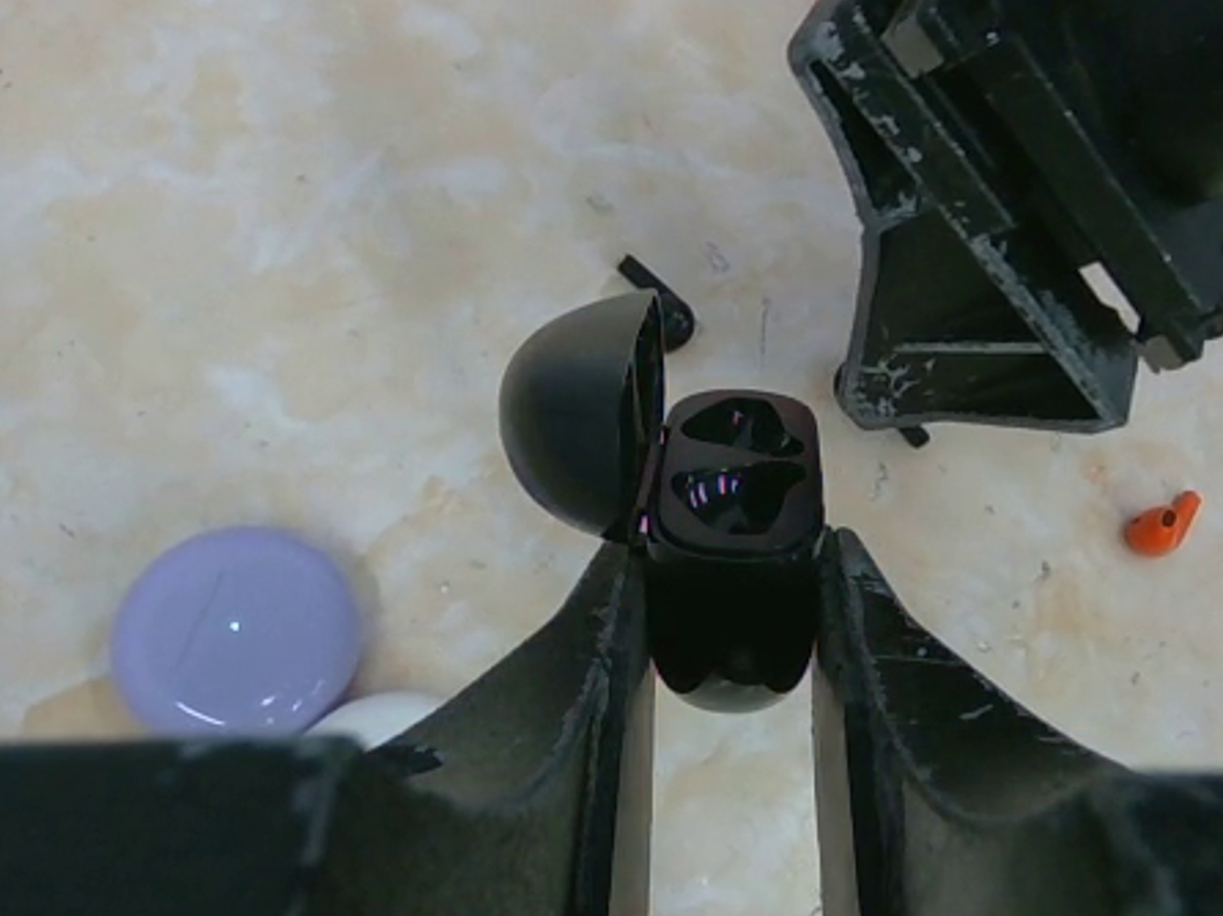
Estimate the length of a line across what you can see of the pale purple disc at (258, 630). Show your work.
True span ≈ 4.8 cm
Endpoints: (113, 630), (357, 630)
Span in pixels = 357 − 113 = 244 px
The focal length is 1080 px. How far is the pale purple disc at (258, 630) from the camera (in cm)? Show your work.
Depth = focal length × true span / span in pixels = 1080 × 4.8 / 244 = 21.2 cm
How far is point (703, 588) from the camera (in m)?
0.13
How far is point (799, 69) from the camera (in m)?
0.18
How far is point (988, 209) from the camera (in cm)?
18.7
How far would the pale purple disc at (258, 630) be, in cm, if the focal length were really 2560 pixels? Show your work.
Depth = focal length × true span / span in pixels = 2560 × 4.8 / 244 = 50.4 cm
